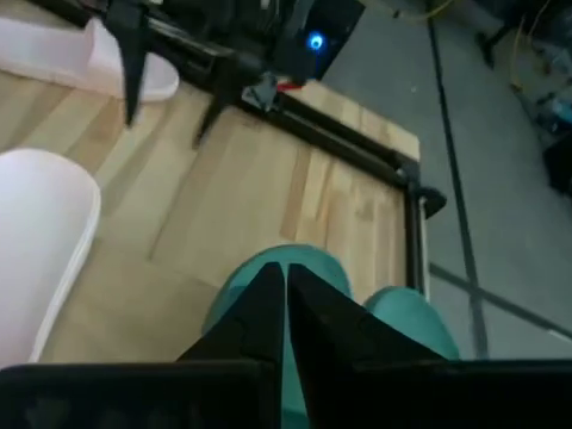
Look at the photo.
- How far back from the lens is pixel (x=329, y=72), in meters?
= 2.605
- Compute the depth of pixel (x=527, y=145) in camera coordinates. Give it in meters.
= 3.321
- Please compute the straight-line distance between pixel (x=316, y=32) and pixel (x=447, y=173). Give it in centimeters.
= 126.6
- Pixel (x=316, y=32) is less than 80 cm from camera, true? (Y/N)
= N
